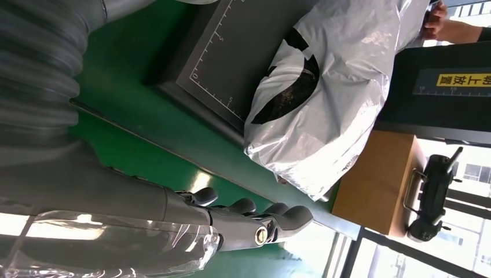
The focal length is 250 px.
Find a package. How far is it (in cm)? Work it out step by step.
Position in the image: (322, 91)
Opposite edges: (276, 54), (382, 105)
Span in pixels = √((382 - 276)² + (105 - 54)²) = 118 px
Actual span ≈ 11.9 cm
Distance = focal length × actual span / span in pixels = 250 × 11.9 / 118 = 25.2 cm
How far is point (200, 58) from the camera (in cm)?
21.0
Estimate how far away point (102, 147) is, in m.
0.206
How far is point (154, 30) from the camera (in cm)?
21.1
